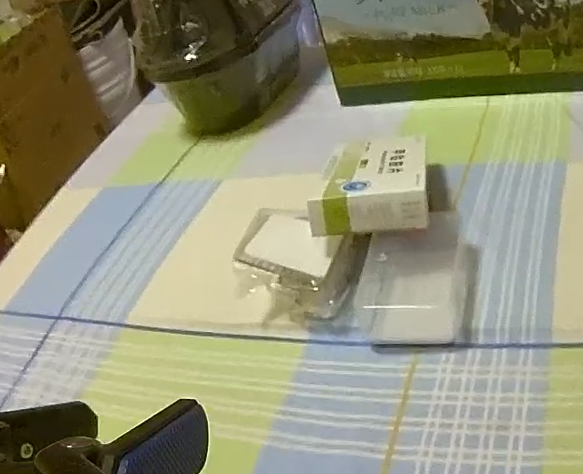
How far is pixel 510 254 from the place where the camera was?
37.4cm

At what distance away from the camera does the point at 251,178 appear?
54.0cm

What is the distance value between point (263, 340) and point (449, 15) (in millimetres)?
313

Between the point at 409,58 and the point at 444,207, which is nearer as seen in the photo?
the point at 444,207

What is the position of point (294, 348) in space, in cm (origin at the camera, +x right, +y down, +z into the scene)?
(0.1, 6.7, 37.3)

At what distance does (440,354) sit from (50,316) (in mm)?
311

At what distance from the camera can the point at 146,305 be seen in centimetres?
44.8

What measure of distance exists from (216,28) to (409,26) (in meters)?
0.173

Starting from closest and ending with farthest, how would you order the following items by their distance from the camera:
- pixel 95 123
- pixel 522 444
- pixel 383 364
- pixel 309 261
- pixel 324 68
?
pixel 522 444 → pixel 383 364 → pixel 309 261 → pixel 324 68 → pixel 95 123

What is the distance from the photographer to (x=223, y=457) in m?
0.323

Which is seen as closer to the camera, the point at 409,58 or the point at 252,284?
the point at 252,284

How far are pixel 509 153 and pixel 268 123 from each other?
0.248 m

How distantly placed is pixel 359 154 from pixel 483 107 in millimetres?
159

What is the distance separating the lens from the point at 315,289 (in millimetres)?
370

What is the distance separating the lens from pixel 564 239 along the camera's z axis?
36.9 centimetres

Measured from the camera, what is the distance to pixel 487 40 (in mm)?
499

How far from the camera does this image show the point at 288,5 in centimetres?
62.7

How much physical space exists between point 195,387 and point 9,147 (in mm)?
982

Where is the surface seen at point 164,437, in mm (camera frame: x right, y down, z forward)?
(-24, 35, 108)

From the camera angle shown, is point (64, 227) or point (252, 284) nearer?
point (252, 284)

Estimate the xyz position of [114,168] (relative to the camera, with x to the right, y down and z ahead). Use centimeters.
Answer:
(-18.8, -7.2, 64.0)

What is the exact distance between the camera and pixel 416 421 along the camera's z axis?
30.4 centimetres

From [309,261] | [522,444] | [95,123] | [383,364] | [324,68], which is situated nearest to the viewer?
[522,444]
